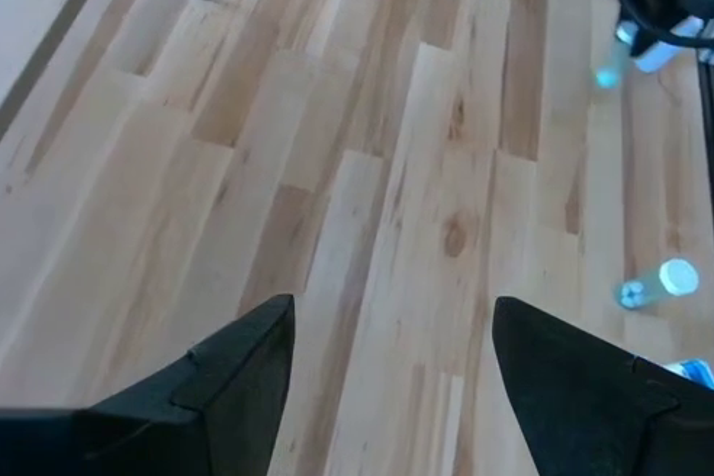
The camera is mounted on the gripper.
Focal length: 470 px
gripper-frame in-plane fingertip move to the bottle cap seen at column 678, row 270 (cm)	right 23 / down 9
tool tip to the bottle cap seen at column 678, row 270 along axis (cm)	22
